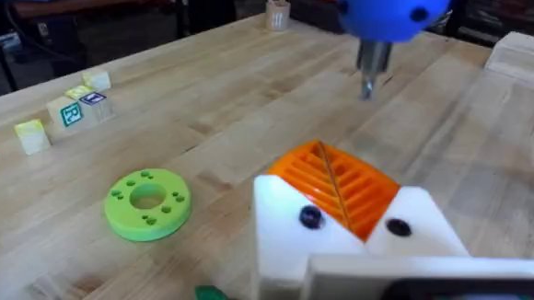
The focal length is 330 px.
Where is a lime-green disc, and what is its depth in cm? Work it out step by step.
Location: (148, 197)
Endpoints: (104, 205), (190, 205)
Apparent size = 190 - 104 = 86 px
True size: about 9.0 cm
Distance = focal length * true size / apparent size = 330 * 9.0 / 86 = 34.5 cm
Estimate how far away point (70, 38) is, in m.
1.436
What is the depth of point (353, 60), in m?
0.715
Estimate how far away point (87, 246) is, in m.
0.334
